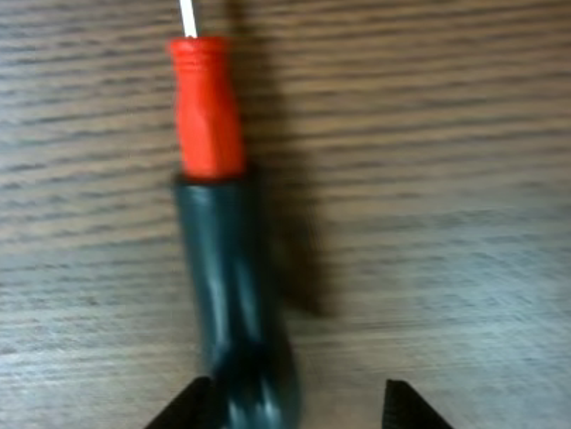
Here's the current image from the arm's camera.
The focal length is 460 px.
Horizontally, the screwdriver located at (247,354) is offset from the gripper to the left.
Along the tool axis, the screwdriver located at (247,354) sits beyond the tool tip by 5 mm.
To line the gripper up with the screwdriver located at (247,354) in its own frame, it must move 7 mm up.
